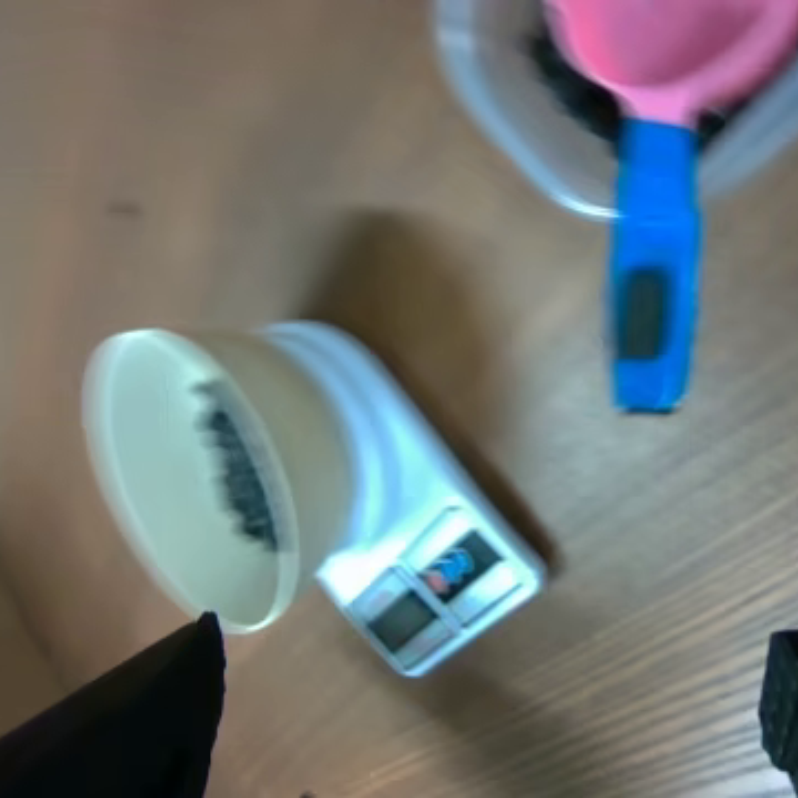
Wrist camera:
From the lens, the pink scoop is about 0.206 metres away.
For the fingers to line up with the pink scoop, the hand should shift 0.050 metres to the right.
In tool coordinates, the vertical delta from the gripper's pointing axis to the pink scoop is 0.076 metres up.
